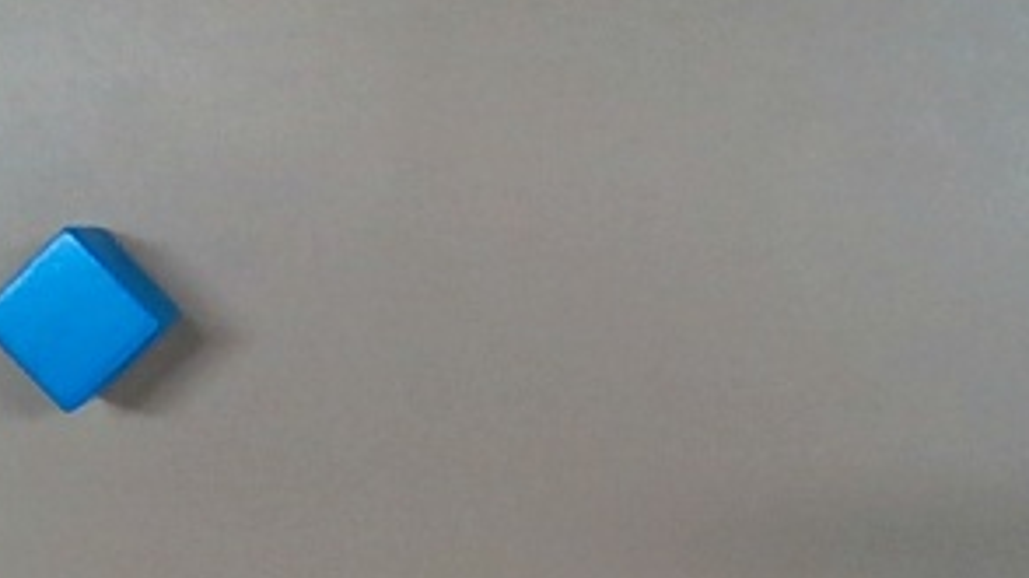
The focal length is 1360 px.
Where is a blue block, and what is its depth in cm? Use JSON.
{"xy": [82, 313], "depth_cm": 49.1}
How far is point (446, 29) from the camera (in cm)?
52.0
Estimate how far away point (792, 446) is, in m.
0.546
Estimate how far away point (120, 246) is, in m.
0.535
